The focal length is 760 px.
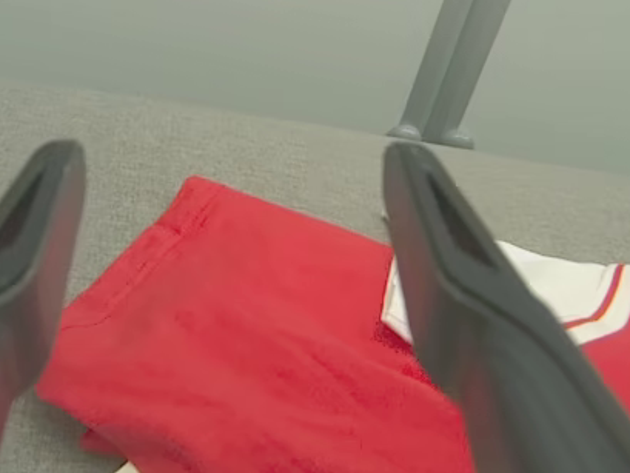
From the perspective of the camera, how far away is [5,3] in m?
0.701

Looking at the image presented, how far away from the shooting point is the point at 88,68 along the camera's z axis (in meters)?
0.755

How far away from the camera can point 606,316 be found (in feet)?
1.236

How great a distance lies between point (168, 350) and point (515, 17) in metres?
0.665

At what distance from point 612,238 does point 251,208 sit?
0.757 feet

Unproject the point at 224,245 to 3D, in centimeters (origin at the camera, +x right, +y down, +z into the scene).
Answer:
(-4.1, 0.4, 33.8)

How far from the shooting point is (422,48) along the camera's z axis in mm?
810

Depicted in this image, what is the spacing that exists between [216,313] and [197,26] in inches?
20.84

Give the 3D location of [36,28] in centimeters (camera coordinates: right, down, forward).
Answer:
(-28.4, -21.2, 72.1)

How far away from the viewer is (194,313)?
0.287m

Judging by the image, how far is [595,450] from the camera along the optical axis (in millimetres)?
71

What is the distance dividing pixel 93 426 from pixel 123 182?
0.165m

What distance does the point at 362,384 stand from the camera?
0.276m

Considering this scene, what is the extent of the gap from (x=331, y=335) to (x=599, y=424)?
8.80 inches

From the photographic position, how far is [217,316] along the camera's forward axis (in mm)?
287

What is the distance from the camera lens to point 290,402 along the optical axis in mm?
262

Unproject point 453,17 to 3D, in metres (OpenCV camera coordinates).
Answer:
(0.146, -0.232, 0.794)

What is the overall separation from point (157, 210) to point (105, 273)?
0.191ft
